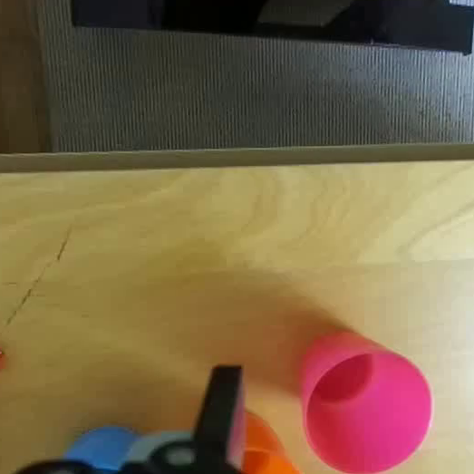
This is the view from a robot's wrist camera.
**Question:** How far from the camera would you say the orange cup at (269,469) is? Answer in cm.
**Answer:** Somewhere near 39 cm.

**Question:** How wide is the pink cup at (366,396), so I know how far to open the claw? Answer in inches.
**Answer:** Approximately 3 in.

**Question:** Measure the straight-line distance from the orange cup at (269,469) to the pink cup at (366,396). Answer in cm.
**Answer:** Approximately 11 cm.

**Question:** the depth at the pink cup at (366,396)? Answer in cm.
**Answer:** I'd say 46 cm.

